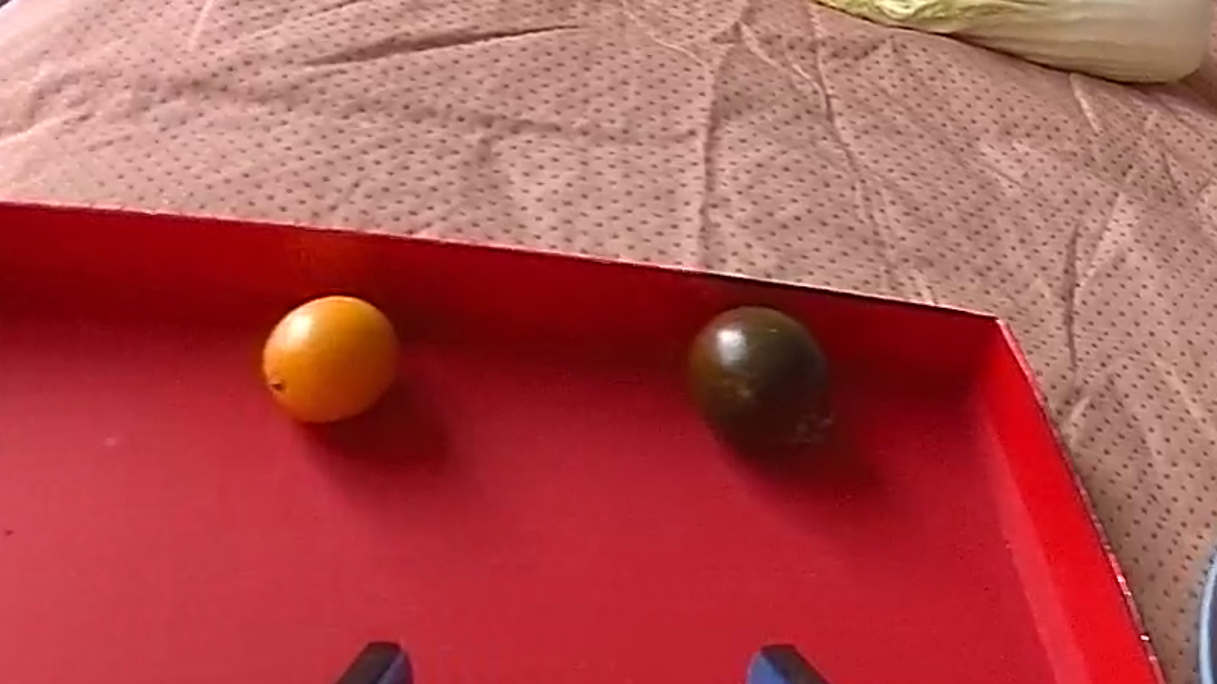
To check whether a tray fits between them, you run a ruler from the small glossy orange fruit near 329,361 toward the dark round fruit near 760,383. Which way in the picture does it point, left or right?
right
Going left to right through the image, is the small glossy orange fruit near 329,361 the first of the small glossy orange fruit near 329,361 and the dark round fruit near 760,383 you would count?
yes
